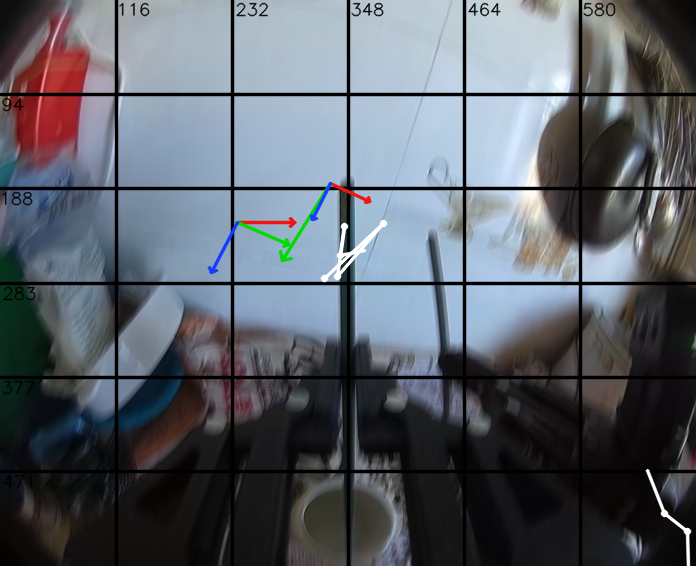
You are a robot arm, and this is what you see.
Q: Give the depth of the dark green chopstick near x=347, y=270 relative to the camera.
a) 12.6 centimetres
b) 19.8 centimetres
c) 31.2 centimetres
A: a
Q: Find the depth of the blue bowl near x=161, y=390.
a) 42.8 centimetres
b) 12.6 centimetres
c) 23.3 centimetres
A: c
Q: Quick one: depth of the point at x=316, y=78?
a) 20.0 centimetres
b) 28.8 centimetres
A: a
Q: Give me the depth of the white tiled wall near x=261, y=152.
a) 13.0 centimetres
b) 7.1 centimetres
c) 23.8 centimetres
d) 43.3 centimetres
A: c
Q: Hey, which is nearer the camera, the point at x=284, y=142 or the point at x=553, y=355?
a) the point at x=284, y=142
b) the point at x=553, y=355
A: a
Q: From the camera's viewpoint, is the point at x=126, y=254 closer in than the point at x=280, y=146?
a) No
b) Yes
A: a
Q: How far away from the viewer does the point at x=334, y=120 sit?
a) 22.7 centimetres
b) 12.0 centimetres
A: a
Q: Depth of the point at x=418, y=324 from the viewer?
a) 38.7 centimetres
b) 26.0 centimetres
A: a
